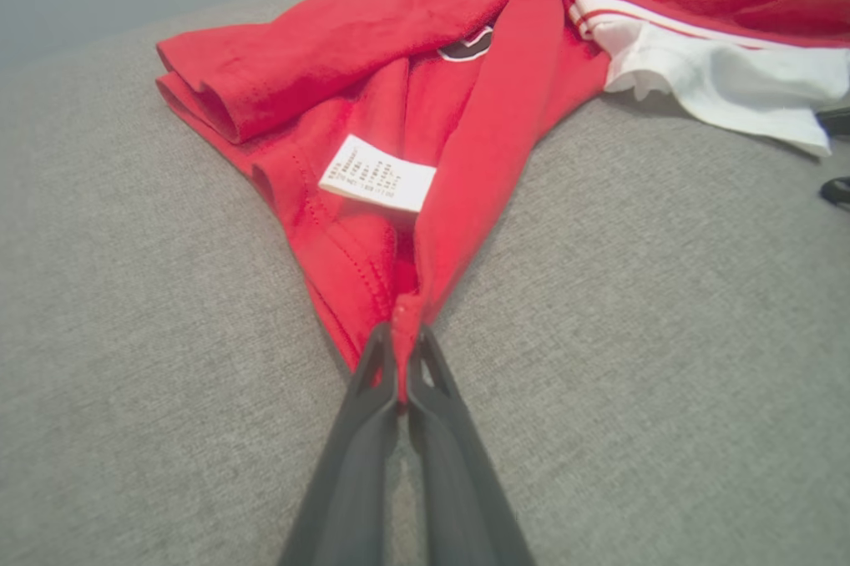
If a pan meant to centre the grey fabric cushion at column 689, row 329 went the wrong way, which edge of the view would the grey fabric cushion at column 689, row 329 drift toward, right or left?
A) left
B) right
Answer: B) right
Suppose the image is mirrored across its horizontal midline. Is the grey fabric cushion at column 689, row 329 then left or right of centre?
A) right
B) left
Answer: A) right
